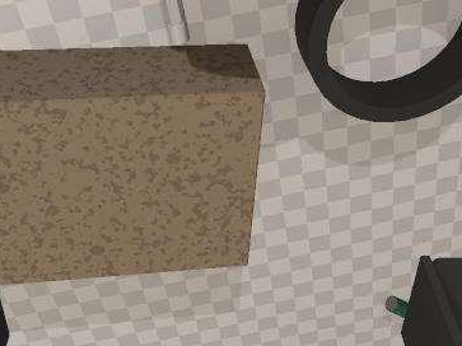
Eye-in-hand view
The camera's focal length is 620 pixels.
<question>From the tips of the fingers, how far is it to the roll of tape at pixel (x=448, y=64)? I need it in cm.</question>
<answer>It's 24.3 cm.</answer>
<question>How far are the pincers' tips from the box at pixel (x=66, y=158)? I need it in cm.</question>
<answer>Close to 17.9 cm.</answer>
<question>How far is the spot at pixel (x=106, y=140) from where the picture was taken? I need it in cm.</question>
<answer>Roughly 25.9 cm.</answer>
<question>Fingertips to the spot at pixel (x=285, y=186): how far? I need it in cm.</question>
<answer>Something like 25.7 cm.</answer>
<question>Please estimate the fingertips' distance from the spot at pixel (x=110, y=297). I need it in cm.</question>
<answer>Around 30.3 cm to the spot at pixel (x=110, y=297).</answer>
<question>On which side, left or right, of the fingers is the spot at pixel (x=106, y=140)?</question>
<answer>My answer: left.</answer>
